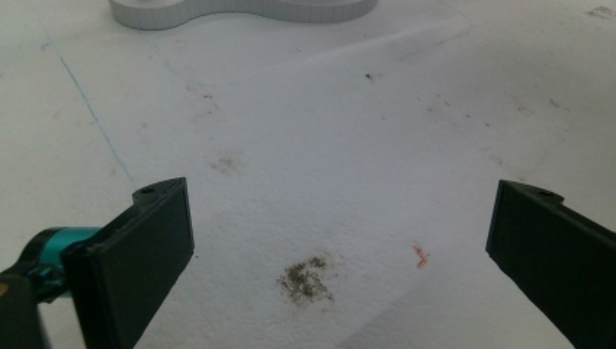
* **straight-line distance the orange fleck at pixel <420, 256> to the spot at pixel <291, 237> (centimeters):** 6.1
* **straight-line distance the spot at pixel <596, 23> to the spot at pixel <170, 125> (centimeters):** 47.5
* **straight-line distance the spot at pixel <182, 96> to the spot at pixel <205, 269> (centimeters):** 11.3
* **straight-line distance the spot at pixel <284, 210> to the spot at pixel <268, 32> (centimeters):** 16.4
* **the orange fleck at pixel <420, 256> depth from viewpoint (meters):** 0.146
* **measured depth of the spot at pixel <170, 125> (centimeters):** 17.6
